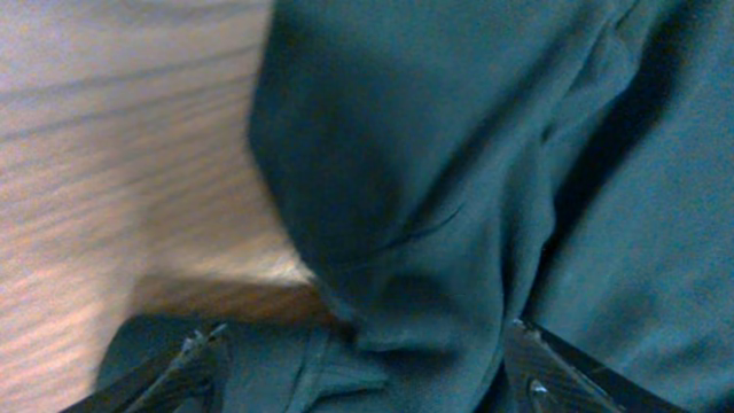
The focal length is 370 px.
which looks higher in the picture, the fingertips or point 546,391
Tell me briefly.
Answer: The fingertips are higher in the picture.
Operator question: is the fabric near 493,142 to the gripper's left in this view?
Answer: no
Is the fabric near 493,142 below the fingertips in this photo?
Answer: No.
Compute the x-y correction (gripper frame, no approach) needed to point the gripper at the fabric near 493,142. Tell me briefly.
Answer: Go 53 mm right and 27 mm up.
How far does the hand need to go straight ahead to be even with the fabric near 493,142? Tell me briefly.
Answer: Around 83 mm forward.
